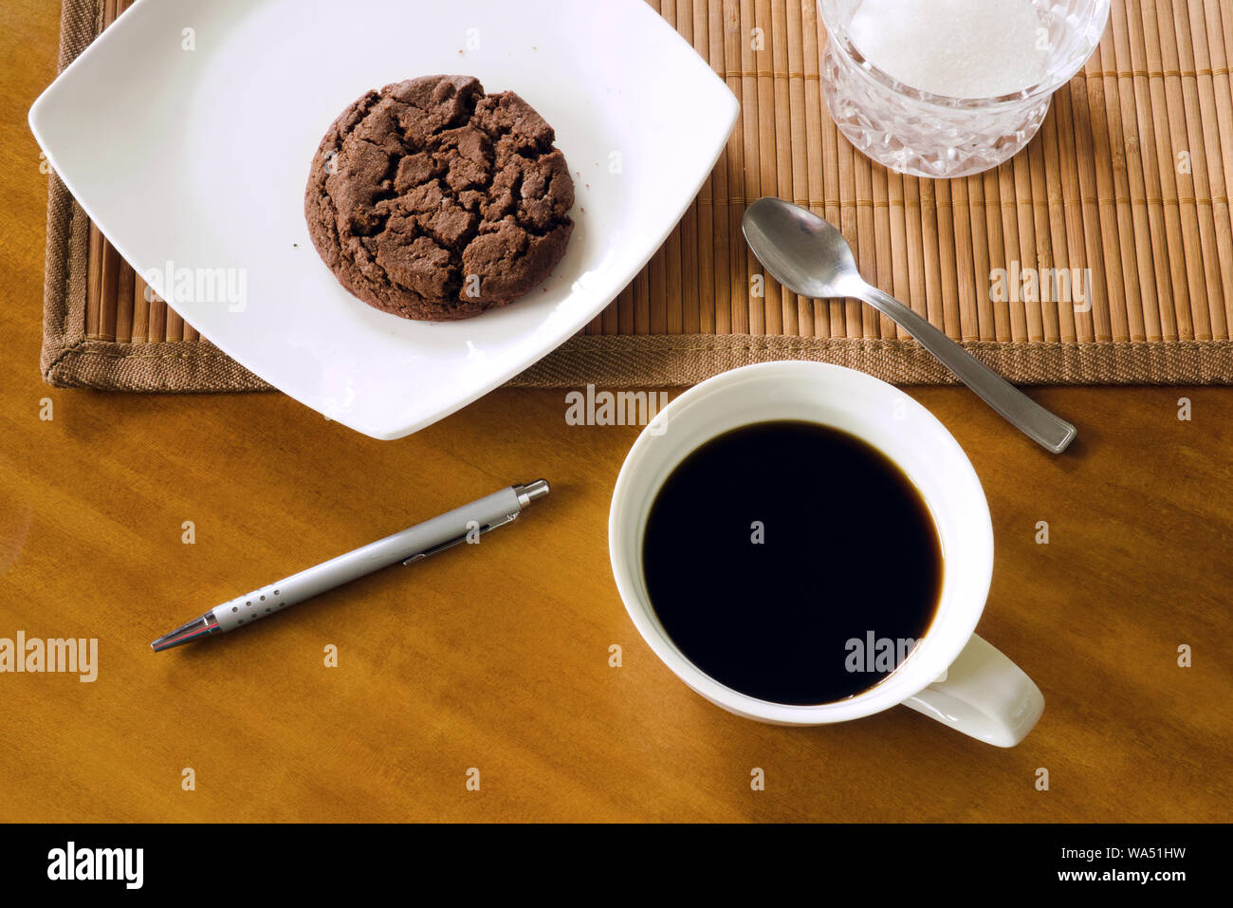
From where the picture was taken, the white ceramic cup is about 37 cm away.
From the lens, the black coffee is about 38 cm away.
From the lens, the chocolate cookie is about 42 cm away.
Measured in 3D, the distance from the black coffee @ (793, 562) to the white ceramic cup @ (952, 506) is 5 cm.
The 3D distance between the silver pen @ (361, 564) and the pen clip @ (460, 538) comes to 3 cm.
